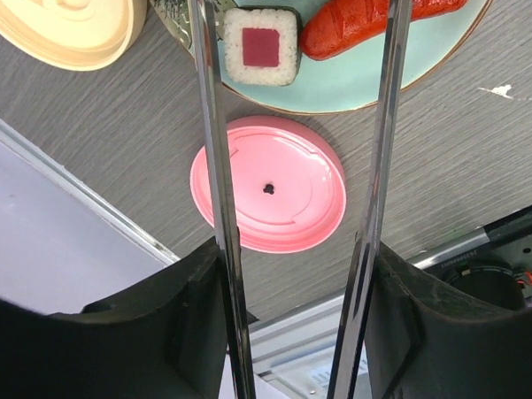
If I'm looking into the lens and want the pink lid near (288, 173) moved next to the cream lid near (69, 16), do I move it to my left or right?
right

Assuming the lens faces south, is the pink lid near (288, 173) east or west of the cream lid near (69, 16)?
west

